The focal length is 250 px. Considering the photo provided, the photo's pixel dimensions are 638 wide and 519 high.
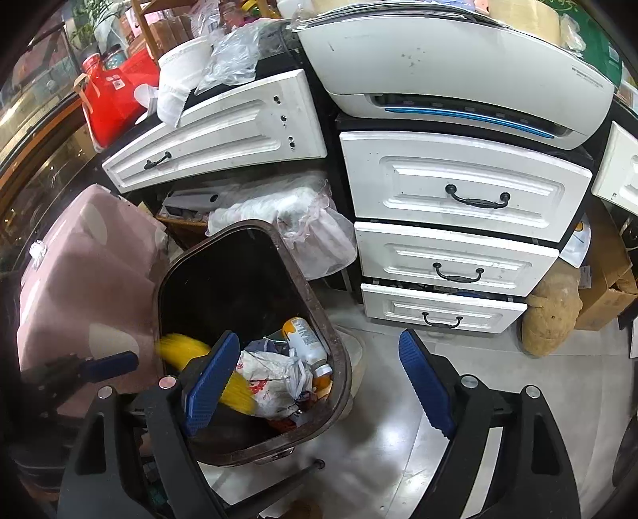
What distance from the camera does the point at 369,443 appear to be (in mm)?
550

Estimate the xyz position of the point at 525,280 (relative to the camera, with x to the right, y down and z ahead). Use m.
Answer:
(0.445, 0.026, 0.394)

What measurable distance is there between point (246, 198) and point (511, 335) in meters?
0.89

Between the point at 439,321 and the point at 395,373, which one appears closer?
the point at 439,321

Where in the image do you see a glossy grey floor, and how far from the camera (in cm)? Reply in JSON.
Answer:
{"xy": [399, 431], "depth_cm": 55.0}

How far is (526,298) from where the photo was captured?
17.97 inches

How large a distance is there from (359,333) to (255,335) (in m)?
0.36

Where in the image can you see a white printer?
(459, 68)

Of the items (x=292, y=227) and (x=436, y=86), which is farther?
(x=292, y=227)

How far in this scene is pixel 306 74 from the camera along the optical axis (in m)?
0.25

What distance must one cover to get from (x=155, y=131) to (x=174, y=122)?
0.08 meters

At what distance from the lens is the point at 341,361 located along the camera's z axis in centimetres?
19.9

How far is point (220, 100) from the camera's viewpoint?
0.966 ft

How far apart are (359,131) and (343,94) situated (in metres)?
0.07

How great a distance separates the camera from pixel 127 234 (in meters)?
0.30

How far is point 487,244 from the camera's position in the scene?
0.36 metres

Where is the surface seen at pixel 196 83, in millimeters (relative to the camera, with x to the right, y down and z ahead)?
(-208, -311, 284)

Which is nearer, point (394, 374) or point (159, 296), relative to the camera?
point (159, 296)

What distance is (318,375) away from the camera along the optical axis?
403mm
